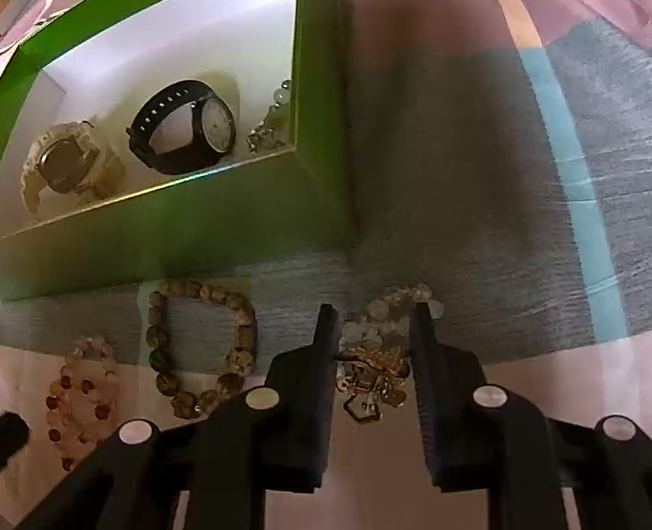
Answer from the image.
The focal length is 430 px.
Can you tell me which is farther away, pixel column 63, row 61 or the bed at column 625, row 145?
pixel column 63, row 61

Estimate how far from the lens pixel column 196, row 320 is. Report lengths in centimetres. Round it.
19

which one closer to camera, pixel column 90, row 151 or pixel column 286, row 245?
pixel column 286, row 245

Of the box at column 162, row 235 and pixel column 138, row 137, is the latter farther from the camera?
Yes.

